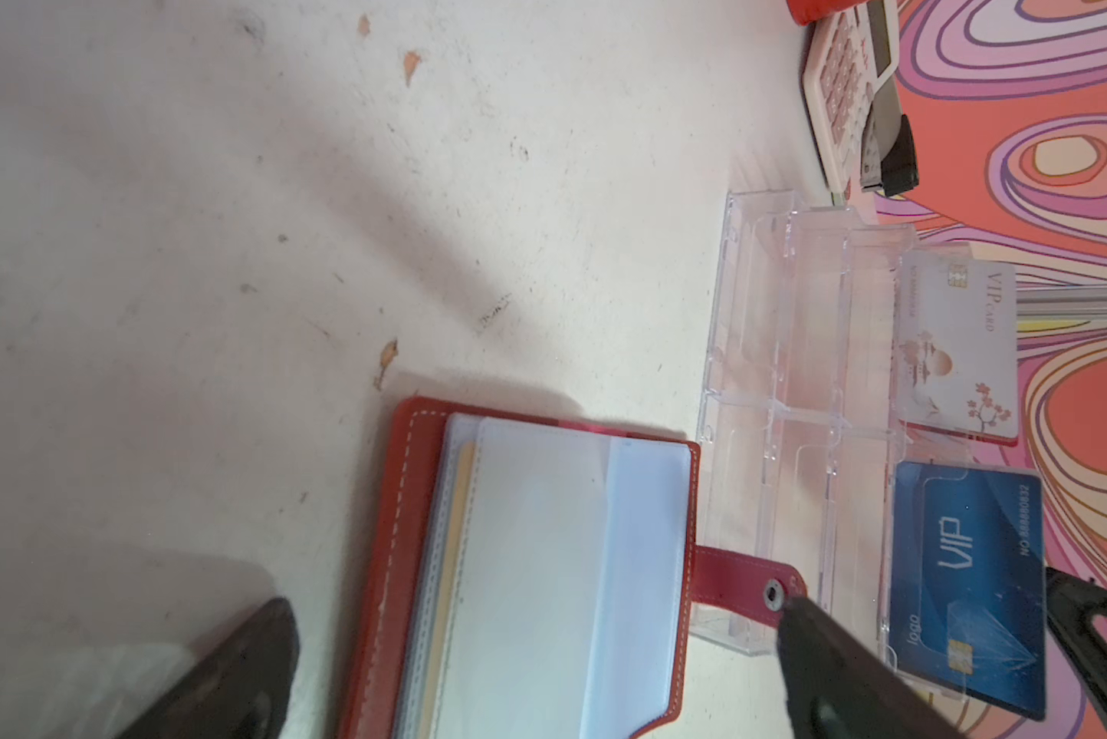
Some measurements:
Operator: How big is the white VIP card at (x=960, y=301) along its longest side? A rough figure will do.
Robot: 9 cm
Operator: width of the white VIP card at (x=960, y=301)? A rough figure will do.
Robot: 6 cm
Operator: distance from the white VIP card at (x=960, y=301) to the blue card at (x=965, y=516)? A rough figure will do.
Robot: 10 cm
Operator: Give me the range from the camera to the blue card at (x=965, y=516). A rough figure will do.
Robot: 26 cm
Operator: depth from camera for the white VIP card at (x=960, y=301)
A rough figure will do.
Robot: 27 cm
